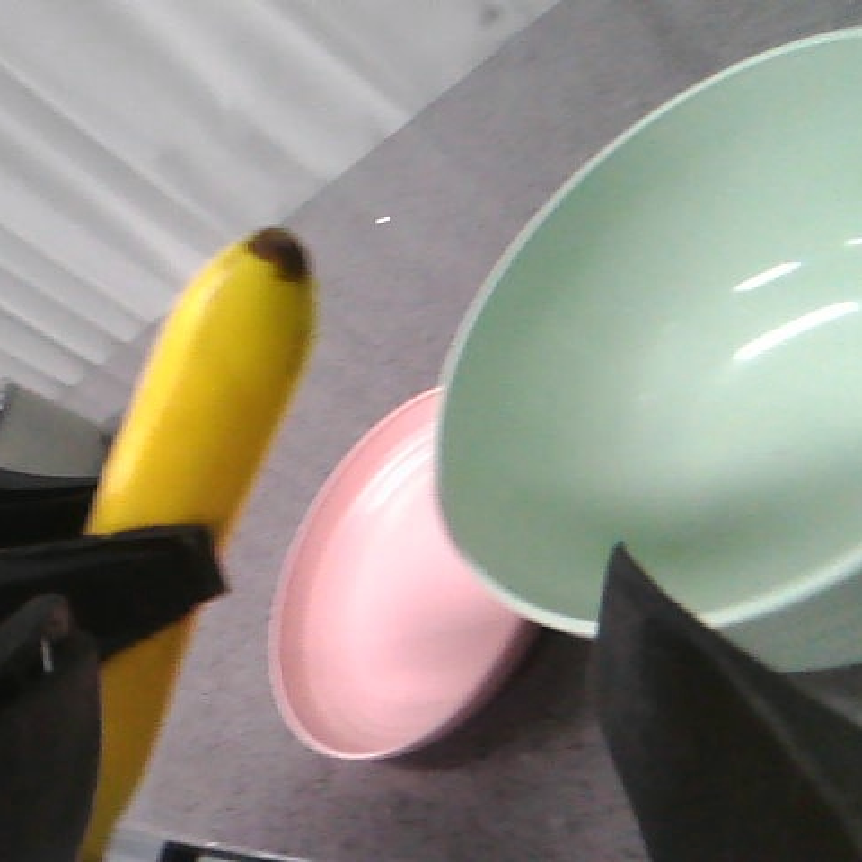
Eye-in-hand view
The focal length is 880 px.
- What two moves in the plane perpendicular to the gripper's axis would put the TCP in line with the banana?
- You'd go 2.7cm to the left and 0.5cm up.
